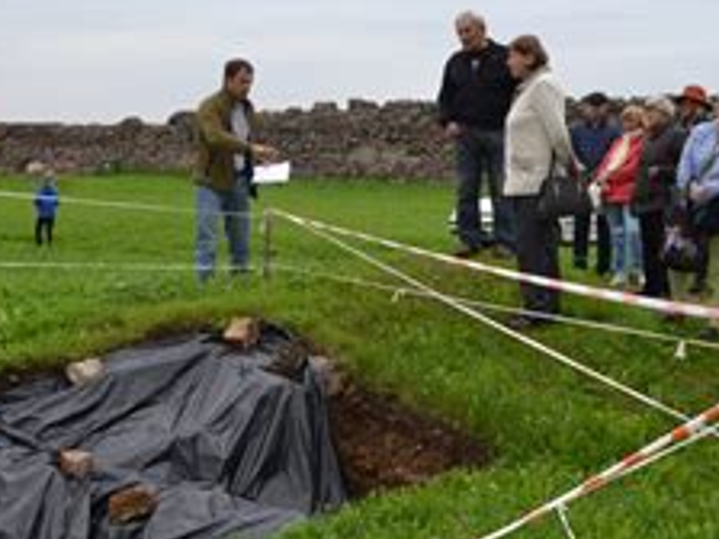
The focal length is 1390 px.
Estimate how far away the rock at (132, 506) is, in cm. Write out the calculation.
Opposite edges: (107, 504), (157, 504)
Real size ≈ 23.8 cm
Apparent size = 157 - 107 = 50 px
Distance = focal length · real size / apparent size = 1390 · 23.8 / 50 = 661.6 cm
